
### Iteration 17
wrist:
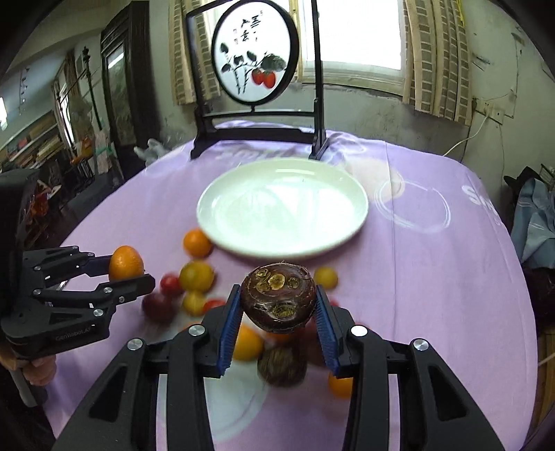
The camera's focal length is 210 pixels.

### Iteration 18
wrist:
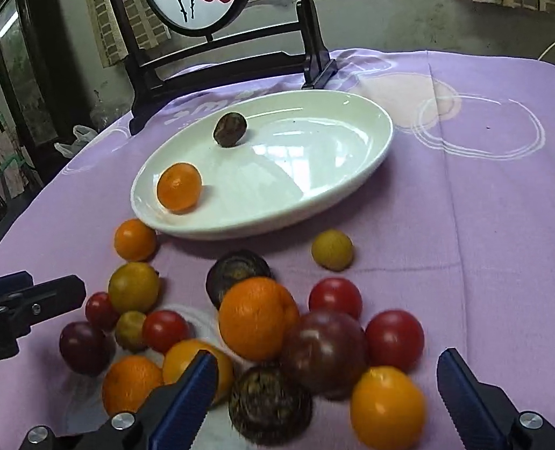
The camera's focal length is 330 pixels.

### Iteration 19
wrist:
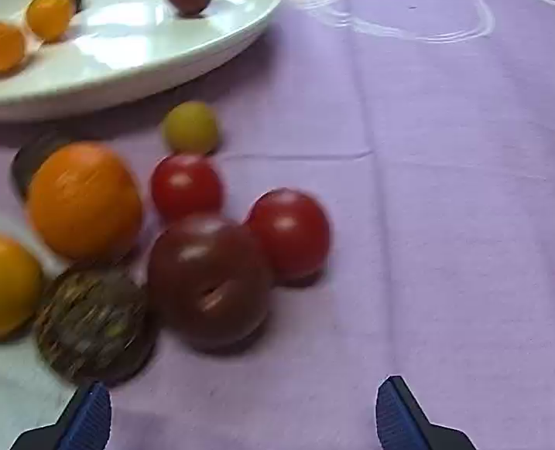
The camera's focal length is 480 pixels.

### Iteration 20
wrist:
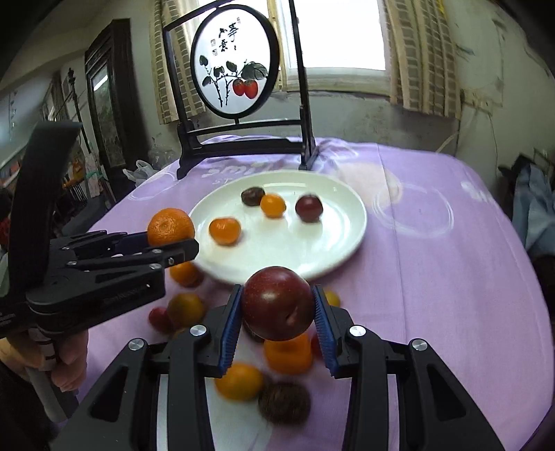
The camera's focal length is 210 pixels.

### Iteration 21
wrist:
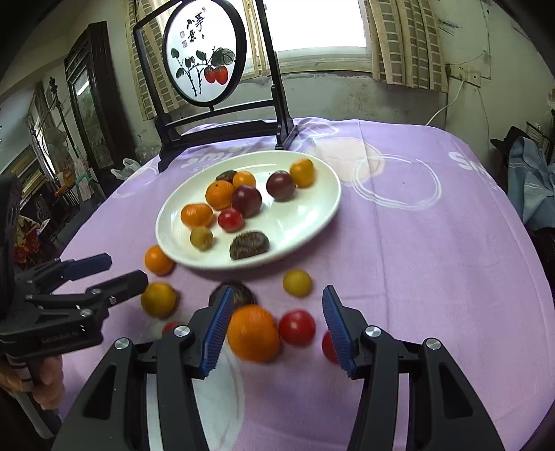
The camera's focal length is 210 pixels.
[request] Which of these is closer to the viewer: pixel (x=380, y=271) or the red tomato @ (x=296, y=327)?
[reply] the red tomato @ (x=296, y=327)
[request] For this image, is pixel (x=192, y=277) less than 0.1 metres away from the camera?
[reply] no
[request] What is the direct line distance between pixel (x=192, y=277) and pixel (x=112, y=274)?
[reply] 0.161 metres
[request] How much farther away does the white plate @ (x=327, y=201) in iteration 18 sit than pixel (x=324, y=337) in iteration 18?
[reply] 0.088 metres
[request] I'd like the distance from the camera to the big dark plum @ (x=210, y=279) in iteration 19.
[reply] 0.134 metres
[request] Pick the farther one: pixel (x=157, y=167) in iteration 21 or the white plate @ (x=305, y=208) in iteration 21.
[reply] pixel (x=157, y=167) in iteration 21
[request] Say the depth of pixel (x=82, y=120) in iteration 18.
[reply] 1.415 metres
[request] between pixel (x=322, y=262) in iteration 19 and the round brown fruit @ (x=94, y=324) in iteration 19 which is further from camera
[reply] pixel (x=322, y=262) in iteration 19
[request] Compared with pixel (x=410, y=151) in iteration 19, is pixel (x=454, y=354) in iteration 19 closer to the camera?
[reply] yes
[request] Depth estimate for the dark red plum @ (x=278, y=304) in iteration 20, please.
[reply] 0.097 metres
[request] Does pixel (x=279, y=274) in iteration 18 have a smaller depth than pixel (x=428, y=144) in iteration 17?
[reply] yes
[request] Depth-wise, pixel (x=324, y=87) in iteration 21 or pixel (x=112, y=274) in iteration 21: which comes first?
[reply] pixel (x=112, y=274) in iteration 21
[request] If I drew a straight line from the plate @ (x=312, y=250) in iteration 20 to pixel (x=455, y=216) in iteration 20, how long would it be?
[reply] 0.253 metres
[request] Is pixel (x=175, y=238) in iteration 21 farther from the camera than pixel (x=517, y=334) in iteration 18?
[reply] yes
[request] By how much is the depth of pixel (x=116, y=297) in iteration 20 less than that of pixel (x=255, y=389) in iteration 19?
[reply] 0.065 metres
